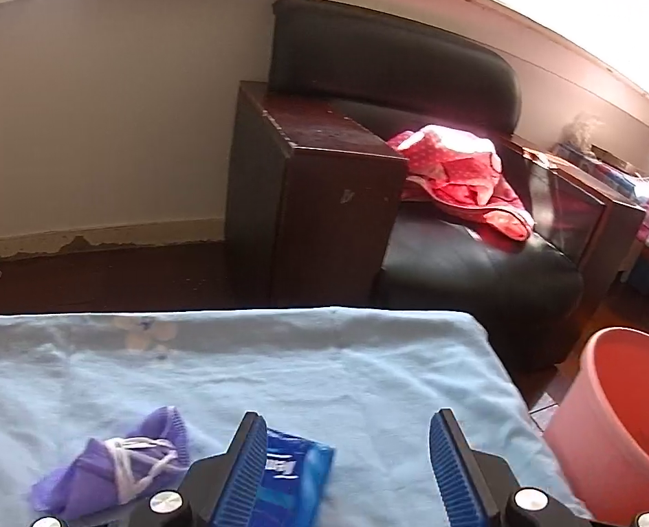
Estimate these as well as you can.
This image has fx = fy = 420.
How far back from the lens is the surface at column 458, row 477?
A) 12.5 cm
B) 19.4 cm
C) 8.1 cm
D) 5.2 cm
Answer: C)
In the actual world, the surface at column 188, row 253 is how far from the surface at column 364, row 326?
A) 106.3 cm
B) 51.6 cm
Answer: A)
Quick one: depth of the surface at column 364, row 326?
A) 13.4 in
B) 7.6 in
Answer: A)
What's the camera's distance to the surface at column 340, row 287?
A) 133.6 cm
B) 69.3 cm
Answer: B)
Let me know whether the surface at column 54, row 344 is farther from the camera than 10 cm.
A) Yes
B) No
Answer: A)
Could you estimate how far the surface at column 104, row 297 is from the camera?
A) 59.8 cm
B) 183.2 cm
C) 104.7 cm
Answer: C)
